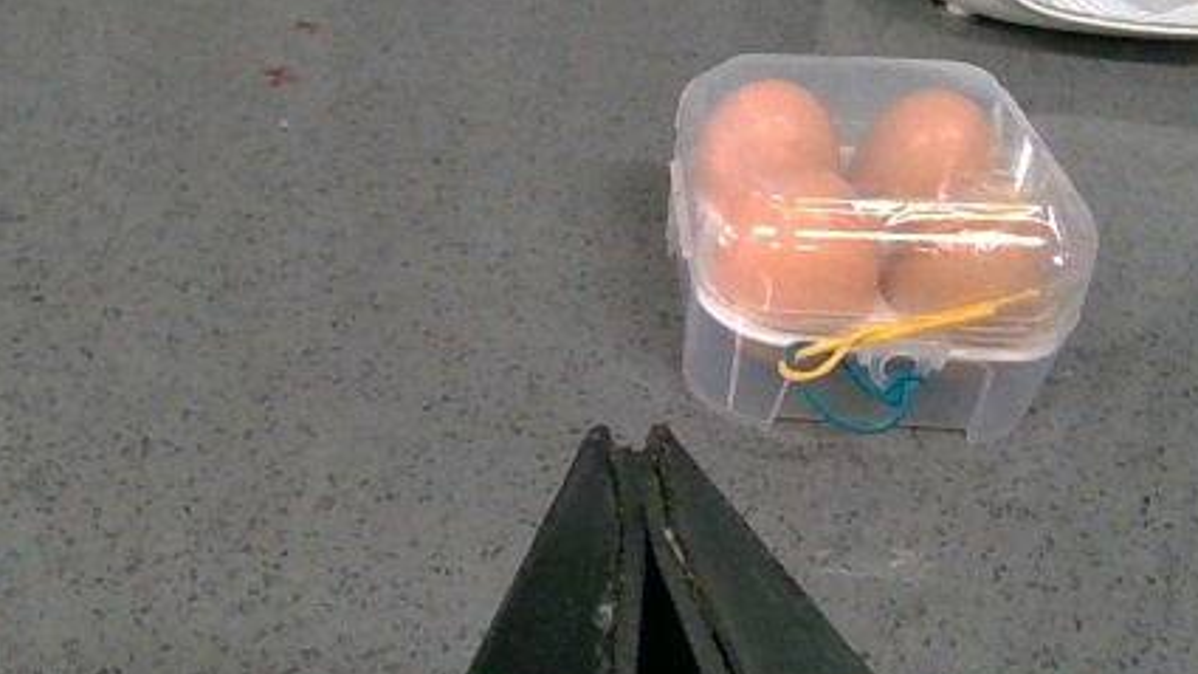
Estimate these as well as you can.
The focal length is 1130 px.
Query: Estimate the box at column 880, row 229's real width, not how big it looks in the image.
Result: 10.3cm wide.
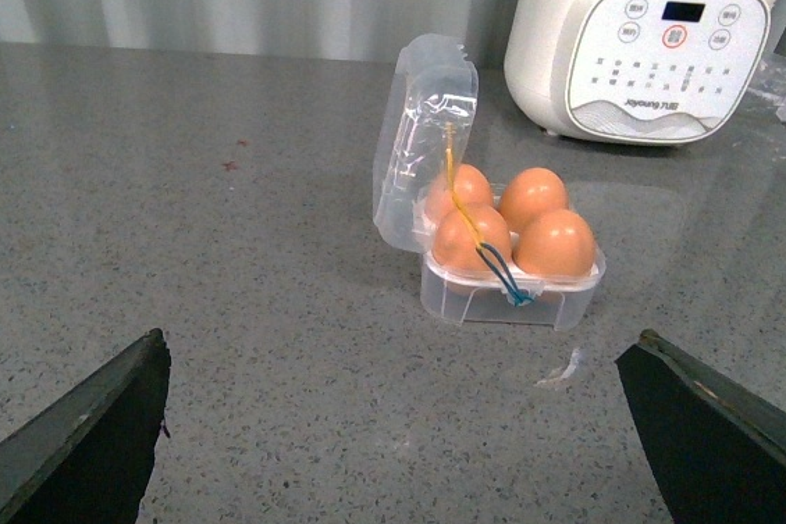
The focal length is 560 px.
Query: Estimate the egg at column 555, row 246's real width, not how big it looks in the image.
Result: 3.9cm wide.
